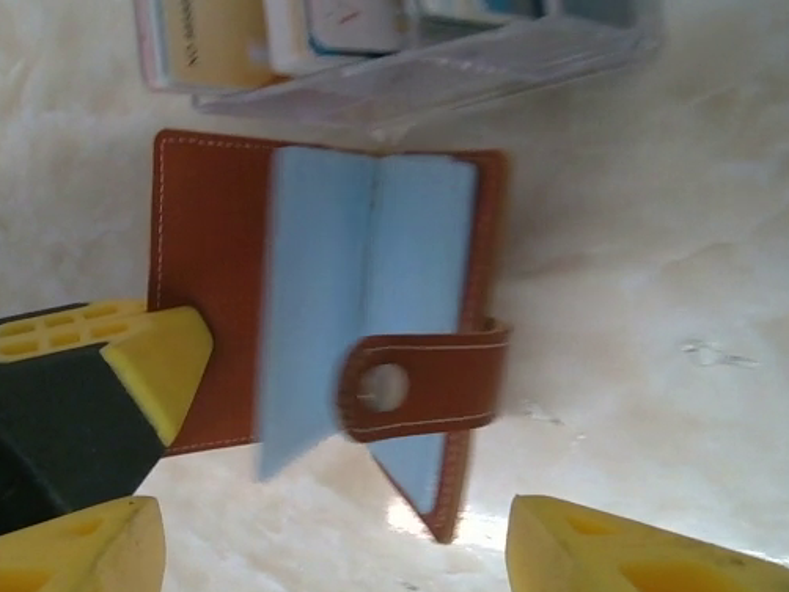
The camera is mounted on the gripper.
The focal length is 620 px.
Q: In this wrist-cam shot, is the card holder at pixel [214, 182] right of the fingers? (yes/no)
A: No
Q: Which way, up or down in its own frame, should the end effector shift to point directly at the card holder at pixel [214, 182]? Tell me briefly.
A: You'd move up.
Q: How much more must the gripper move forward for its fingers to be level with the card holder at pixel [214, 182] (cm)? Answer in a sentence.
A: The approach depth from the fingertips to the card holder at pixel [214, 182] is about 11.4 centimeters.
